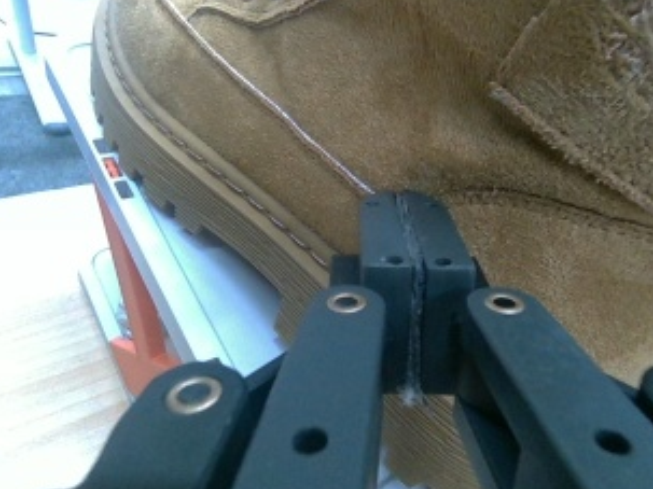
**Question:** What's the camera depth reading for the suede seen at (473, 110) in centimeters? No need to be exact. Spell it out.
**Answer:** twelve centimetres

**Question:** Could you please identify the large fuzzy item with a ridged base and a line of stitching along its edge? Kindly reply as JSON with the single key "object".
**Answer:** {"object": "boot"}

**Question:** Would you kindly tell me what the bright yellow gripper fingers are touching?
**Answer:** The gripper fingers are actually dark grey or black rather than bright yellow, and they are up against a brown suede boot.

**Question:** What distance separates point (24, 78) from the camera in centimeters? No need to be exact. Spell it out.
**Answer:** one hundred thirty-eight centimetres

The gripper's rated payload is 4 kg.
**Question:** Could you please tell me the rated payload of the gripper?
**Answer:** 4 kg

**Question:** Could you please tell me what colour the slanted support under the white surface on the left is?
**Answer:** Orange-red

